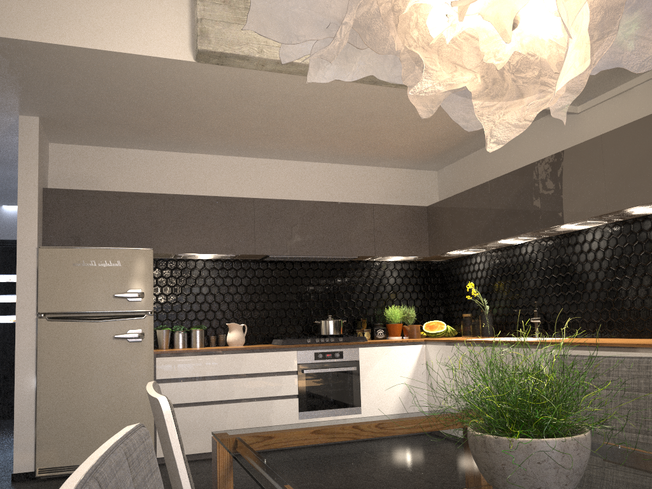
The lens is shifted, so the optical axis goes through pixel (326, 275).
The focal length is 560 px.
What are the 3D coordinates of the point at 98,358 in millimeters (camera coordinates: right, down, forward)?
(-1720, 624, 4261)

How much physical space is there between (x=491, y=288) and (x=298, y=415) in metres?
2.16

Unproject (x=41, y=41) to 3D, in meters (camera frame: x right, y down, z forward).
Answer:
(-1.64, -1.35, 3.25)

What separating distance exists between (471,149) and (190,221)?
2.80 m

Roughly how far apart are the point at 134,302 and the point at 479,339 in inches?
114

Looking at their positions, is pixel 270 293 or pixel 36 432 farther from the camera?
pixel 270 293

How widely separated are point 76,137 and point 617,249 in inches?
174

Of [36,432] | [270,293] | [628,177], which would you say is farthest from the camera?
[270,293]

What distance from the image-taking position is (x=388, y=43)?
1453mm

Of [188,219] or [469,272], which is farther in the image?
[469,272]

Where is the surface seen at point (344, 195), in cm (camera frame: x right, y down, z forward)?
(19, -84, 588)

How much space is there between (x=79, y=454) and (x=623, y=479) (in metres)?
3.97

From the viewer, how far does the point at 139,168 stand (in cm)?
519

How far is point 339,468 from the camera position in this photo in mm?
1304

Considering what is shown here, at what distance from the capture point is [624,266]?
395 centimetres

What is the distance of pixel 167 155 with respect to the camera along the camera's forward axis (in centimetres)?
529

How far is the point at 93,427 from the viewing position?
4205 mm

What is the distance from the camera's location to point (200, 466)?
14.3 feet

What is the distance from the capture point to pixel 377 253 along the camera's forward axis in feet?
18.2

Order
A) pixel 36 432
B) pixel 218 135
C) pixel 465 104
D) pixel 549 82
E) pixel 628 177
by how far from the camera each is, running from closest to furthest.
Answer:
pixel 549 82 → pixel 465 104 → pixel 628 177 → pixel 36 432 → pixel 218 135

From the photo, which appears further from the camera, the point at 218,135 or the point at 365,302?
the point at 365,302

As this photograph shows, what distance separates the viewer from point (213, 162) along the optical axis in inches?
214

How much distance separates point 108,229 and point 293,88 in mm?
1980
